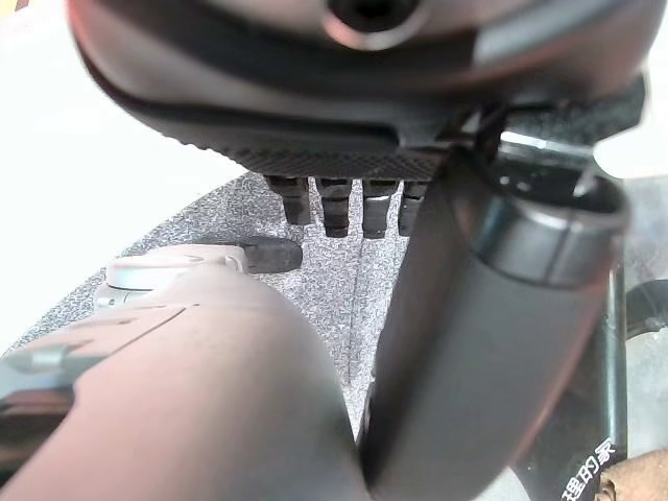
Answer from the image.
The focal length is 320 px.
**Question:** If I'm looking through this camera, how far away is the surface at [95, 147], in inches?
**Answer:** The surface at [95, 147] sits about 19.8 in away.

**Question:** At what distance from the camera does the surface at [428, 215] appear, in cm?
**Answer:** About 6.8 cm from the camera.

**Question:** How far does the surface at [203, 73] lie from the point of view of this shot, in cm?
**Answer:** About 5.0 cm from the camera.

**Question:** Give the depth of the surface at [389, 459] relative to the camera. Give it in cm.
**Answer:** Roughly 8.5 cm.

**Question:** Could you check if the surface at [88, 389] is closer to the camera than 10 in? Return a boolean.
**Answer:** true

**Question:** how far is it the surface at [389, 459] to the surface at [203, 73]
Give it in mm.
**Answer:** Around 96 mm, point to point.

